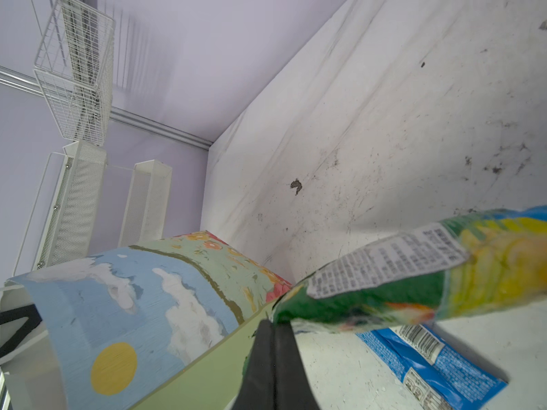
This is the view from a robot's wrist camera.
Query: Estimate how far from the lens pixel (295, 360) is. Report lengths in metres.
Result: Roughly 0.071 m from the viewpoint.
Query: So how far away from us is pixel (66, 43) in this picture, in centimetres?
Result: The depth is 51.0 cm.
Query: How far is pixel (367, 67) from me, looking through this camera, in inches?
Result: Roughly 12.5 in from the viewpoint.
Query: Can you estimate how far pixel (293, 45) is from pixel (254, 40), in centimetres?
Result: Roughly 8.5 cm.
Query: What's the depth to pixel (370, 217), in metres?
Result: Estimated at 0.277 m.
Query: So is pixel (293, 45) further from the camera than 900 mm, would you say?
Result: nope
